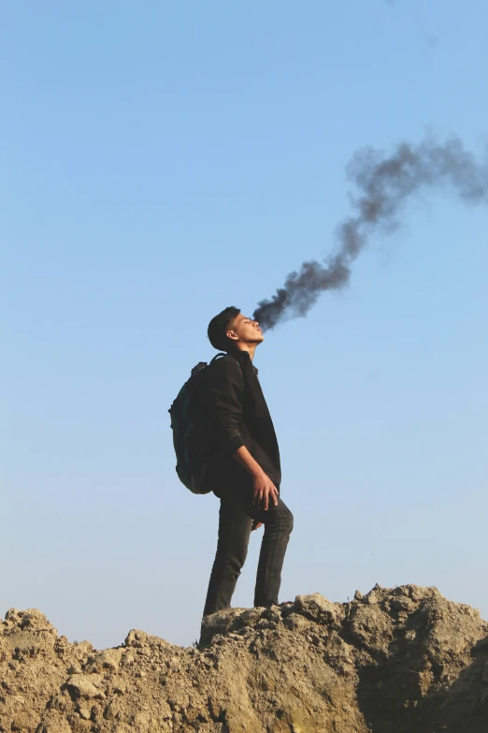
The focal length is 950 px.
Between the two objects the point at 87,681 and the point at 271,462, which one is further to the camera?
the point at 271,462

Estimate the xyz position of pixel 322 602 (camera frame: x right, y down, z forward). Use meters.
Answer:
(0.47, 1.43, 5.79)

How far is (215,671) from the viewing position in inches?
212

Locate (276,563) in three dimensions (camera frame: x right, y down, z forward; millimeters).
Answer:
(214, 1304, 6332)

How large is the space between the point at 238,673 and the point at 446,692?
1.15 metres

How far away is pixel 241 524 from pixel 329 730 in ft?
5.18

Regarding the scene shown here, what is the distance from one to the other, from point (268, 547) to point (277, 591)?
0.31 metres

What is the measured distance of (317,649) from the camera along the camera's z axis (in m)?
5.61

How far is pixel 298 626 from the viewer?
5.68m

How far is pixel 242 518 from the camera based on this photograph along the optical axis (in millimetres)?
6445

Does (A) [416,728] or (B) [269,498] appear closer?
(A) [416,728]

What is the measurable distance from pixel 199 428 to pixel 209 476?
35cm

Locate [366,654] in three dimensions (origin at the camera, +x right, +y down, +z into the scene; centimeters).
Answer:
(72, 169, 560)

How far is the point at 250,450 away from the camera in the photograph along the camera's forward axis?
21.8ft

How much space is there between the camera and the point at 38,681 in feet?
17.7

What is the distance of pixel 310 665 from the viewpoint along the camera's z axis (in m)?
5.51

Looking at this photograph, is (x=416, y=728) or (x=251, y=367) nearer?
(x=416, y=728)

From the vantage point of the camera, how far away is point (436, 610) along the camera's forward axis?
5.66 m

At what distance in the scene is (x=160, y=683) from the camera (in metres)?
5.36

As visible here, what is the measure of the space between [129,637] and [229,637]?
657 mm

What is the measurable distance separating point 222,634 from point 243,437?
4.48ft
